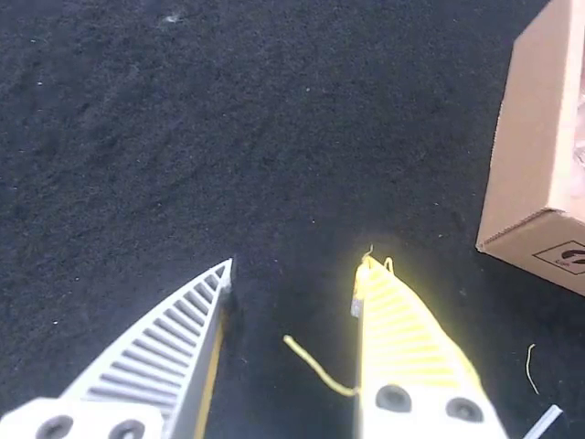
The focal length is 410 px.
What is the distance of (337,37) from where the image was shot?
0.249 m

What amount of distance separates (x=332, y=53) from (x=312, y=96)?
0.035 m

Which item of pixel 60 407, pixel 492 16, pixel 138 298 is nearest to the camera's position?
pixel 60 407

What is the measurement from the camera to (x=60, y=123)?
0.647 ft

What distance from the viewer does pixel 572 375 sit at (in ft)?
0.615

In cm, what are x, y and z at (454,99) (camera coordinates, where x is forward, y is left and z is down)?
(24.4, -10.1, -6.7)

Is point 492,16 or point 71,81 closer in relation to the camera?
point 71,81

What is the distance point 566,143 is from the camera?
0.585 feet

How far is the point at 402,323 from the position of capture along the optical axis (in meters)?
0.101

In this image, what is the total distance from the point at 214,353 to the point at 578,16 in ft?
0.792

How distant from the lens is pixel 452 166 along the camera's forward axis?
0.734 ft

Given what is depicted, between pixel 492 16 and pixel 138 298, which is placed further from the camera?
pixel 492 16

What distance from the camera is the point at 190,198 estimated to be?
0.193m

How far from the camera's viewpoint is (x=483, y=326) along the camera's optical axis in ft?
0.625

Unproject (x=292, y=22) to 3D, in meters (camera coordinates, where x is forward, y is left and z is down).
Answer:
(0.248, -0.006, -0.114)

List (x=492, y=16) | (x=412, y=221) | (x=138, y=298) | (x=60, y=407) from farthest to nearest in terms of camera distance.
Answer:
1. (x=492, y=16)
2. (x=412, y=221)
3. (x=138, y=298)
4. (x=60, y=407)

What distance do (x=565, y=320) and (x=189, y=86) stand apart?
219mm

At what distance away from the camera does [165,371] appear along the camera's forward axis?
0.284 ft

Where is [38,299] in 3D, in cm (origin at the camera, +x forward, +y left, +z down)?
(16.6, 9.7, 3.4)

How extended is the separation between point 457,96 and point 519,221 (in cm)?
9.8

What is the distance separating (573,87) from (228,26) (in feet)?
0.590

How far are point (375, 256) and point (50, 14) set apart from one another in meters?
0.210

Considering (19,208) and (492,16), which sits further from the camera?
(492,16)
